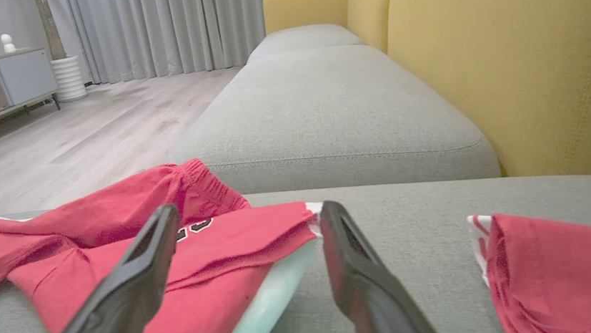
Can you tell me which is farther away, point (537, 61) or point (33, 297)?
Point (537, 61)
I want to know how far point (391, 37) is from point (33, 297).
55.6 inches
What is the distance between the camera and point (361, 276)?
3.1 inches
Depth to point (550, 9), please.
19.6 inches
